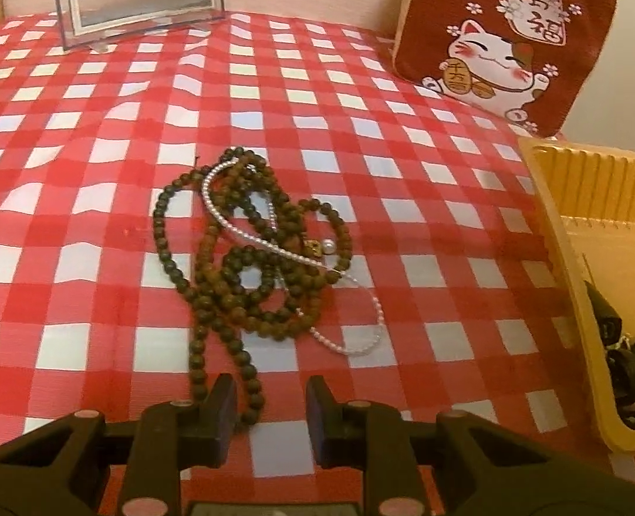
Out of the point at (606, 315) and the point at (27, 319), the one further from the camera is the point at (606, 315).
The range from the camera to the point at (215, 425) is 9.2 cm.
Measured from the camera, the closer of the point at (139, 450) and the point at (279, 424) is the point at (139, 450).
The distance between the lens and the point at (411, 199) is 33.4 cm.
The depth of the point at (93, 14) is 39.5 cm.
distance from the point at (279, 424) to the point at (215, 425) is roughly 11.1 cm
